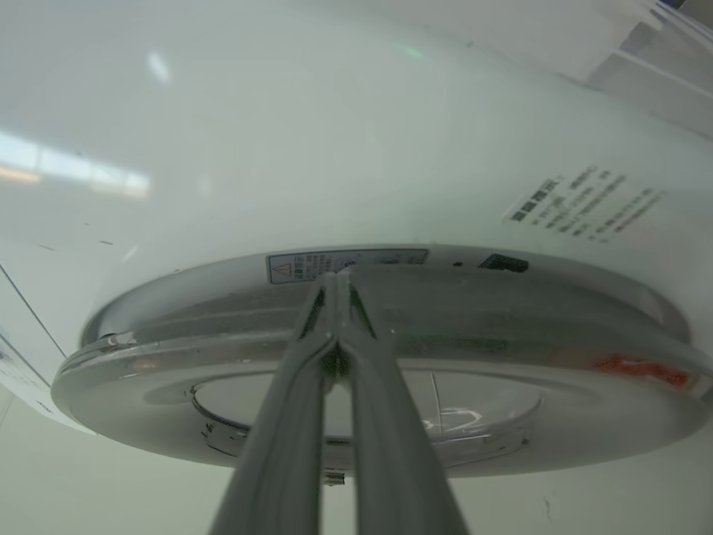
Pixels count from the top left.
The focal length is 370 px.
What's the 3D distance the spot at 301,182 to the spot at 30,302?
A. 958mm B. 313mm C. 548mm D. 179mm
D
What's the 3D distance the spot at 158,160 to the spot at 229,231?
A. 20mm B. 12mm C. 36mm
C
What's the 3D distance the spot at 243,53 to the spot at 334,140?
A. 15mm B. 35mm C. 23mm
B
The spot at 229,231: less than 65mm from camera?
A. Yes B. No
B
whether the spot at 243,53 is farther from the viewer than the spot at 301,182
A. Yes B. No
B
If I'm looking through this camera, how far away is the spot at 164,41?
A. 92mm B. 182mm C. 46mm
A
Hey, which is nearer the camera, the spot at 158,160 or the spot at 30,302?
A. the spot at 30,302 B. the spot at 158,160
B
